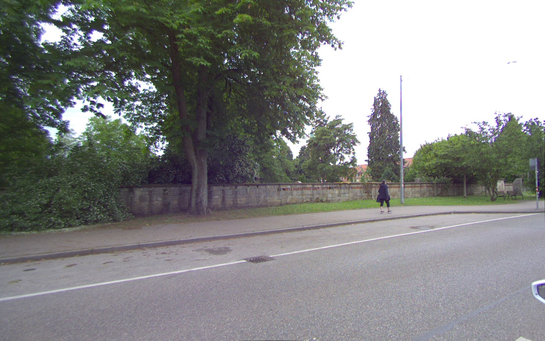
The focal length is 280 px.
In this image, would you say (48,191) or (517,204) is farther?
(517,204)

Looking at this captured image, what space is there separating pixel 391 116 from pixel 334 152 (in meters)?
13.2

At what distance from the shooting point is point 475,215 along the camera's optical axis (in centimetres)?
1297

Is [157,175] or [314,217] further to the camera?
[157,175]

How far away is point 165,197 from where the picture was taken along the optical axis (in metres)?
13.4

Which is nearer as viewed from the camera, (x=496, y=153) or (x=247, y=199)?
(x=247, y=199)

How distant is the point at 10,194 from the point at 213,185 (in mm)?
7816

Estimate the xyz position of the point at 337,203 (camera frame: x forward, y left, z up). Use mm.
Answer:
(16532, -3703, -1733)

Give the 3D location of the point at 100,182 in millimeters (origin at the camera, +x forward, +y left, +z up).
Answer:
(10441, 6507, -342)

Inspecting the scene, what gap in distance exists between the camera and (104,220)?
10.2 metres

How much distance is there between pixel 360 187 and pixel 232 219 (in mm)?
12941

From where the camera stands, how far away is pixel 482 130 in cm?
2091

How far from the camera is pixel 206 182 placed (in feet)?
47.4

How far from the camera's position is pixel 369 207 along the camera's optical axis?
15130mm

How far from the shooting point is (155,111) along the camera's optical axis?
16131 millimetres

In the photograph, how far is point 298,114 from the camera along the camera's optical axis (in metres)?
13.1

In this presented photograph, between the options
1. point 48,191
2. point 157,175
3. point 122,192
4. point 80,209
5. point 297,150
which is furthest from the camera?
point 297,150

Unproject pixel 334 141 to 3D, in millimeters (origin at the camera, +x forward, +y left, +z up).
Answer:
(60671, -12964, 6546)

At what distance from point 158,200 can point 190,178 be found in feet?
6.97

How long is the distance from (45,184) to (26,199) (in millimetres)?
608

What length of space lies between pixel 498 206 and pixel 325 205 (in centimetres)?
1018

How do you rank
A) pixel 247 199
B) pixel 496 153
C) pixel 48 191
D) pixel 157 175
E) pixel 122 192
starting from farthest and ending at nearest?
pixel 496 153 → pixel 247 199 → pixel 157 175 → pixel 122 192 → pixel 48 191

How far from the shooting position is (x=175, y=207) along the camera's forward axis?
1359 cm
